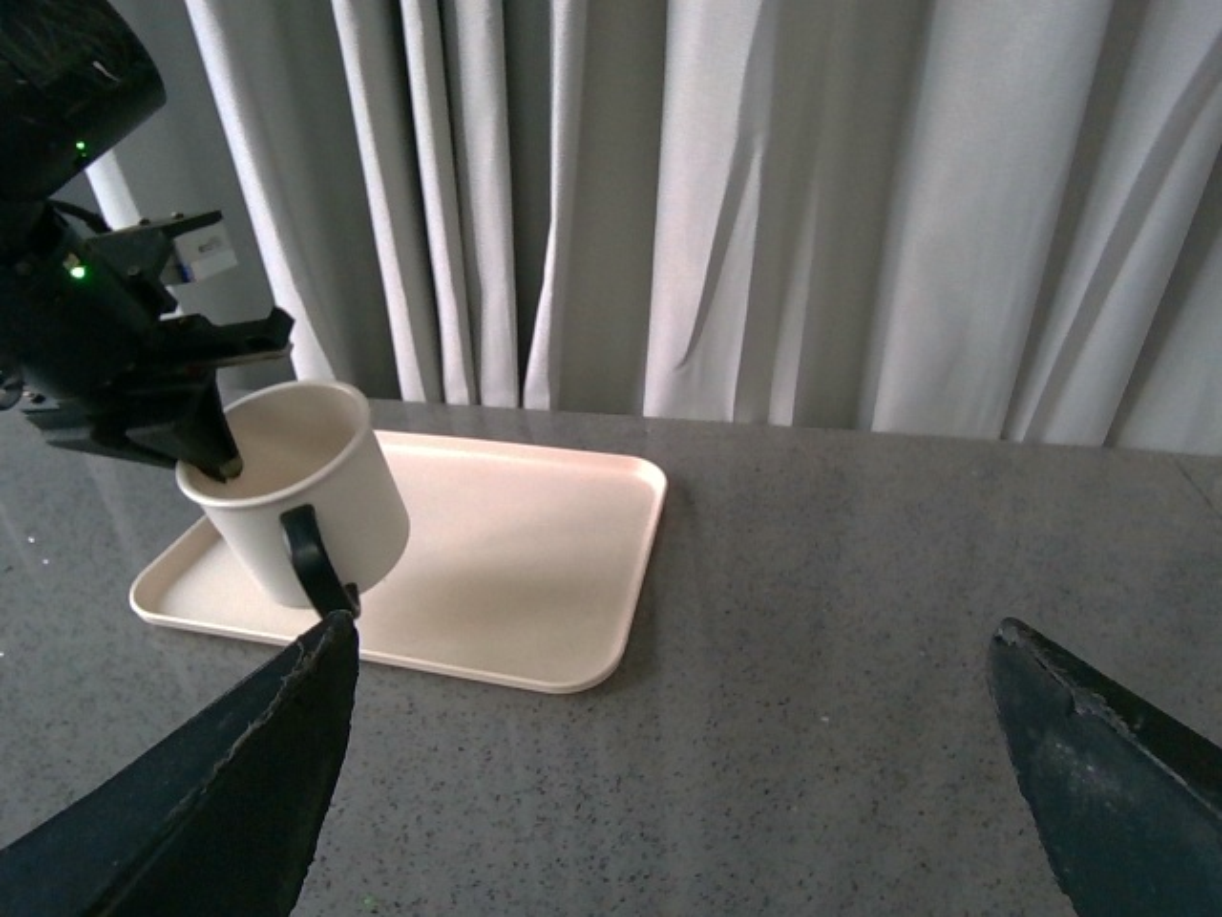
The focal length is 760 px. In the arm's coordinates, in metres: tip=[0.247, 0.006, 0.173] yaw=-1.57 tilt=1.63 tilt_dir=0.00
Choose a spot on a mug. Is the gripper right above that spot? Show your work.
Mug: at (312, 516)
Spot straight below the gripper: below the image
Gap right in the image ≈ -0.144 m
Gap up in the image ≈ 0.212 m
Image right, in the arm's axes = (cos(yaw), sin(yaw)) = (cos(-1.57), sin(-1.57)) = (0.001, -1.000)
Image up, in the arm's axes = (-sin(yaw), cos(yaw)) = (1.000, 0.001)
Move = gap right × image right + gap up × image up = -0.144 × (0.001, -1.000) + 0.212 × (1.000, 0.001) = (0.212, 0.144) m
Target = tip + move = (0.247, 0.006) + (0.212, 0.144) = (0.459, 0.150) m
Distance to move = √(0.212² + 0.144²) = 0.256 m
Lined up (within 0.02 m)? 0.256 ≥ 0.02, so no
